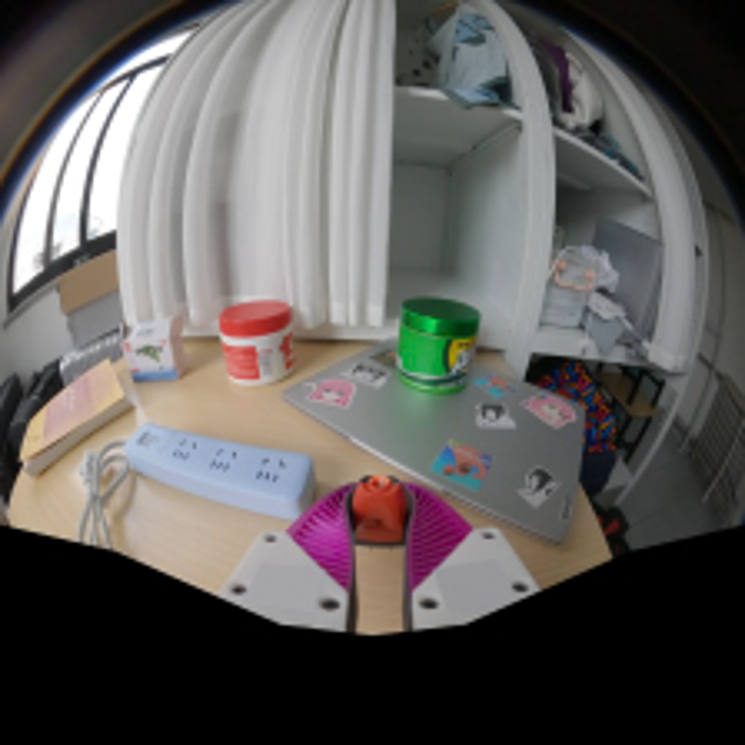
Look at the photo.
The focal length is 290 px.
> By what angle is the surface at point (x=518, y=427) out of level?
1 deg
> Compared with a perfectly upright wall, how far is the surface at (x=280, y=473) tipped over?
88 deg
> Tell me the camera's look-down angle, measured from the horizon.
29 deg
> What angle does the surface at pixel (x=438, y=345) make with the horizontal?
90 deg
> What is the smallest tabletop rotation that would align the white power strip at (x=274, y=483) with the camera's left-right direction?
4 deg
